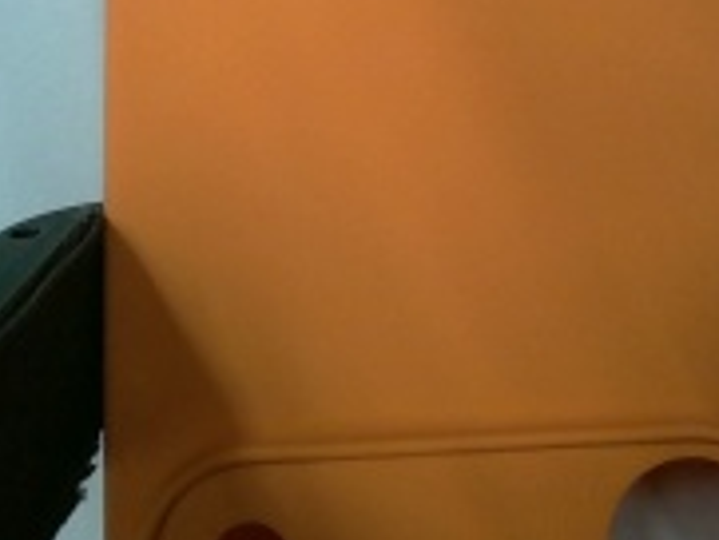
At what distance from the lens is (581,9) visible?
86 millimetres

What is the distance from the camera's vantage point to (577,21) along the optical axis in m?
0.085

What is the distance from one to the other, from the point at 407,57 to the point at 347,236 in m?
0.019

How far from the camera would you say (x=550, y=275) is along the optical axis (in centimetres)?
8.3

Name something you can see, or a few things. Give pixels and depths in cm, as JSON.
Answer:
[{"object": "case", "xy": [434, 49], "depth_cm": 8.5}]

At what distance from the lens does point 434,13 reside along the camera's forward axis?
3.36 inches

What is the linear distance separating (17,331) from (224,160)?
2.7 cm

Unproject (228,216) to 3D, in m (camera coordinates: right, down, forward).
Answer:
(-0.013, -0.005, 0.084)

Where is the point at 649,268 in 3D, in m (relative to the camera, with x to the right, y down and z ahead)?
(0.028, 0.000, 0.083)

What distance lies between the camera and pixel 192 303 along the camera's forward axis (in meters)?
0.083

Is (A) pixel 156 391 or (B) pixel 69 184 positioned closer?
(A) pixel 156 391

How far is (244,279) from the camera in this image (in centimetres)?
8.3

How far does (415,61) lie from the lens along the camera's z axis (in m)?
0.085

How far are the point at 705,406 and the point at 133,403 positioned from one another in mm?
54

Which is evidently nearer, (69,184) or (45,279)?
(45,279)

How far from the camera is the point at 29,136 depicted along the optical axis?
10.9 cm

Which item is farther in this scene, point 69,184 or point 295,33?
point 69,184

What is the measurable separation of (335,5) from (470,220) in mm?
26
